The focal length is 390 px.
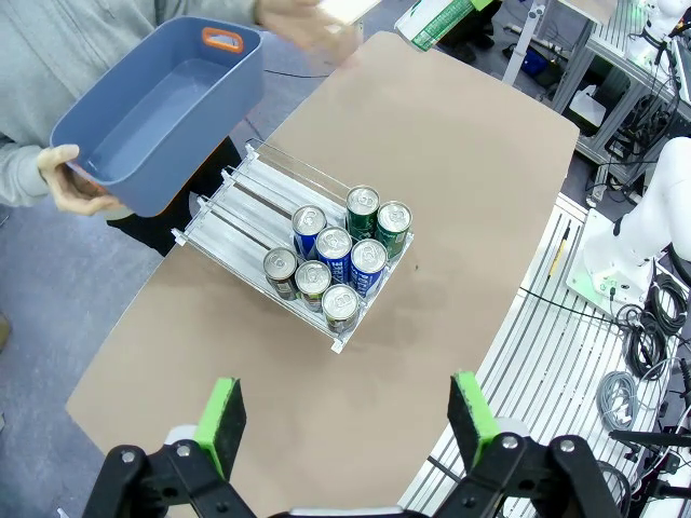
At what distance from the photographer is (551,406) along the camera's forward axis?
72.2cm

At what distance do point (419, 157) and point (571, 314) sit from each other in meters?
0.50

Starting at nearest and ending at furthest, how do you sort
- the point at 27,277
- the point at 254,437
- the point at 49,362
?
the point at 254,437 < the point at 49,362 < the point at 27,277

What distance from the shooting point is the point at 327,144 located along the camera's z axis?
0.78 meters

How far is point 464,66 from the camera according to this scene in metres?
0.89

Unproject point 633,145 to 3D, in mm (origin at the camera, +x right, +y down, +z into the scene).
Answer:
(1537, -626, 1623)

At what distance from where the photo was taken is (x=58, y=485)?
1.22 metres

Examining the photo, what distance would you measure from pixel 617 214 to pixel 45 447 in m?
3.14

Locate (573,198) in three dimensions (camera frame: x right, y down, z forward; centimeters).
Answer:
(118.8, -33.4, 178.4)

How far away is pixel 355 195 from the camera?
0.58m

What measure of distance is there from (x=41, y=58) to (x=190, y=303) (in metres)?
0.50

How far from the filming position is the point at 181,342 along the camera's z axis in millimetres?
638

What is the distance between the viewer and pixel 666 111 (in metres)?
1.47

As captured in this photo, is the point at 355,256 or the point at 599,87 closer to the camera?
the point at 355,256

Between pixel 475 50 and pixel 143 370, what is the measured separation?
8.211 feet

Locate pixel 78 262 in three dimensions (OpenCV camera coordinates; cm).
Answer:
(-135.1, 0.5, 163.2)

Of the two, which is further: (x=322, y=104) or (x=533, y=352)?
(x=322, y=104)

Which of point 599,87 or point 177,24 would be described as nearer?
point 177,24

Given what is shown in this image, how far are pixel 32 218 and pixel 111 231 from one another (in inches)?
26.04

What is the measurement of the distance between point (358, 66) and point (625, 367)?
986 millimetres

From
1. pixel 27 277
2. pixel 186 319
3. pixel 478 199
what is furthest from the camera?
pixel 27 277

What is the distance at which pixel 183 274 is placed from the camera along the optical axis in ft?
2.24

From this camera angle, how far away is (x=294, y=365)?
24.73 inches
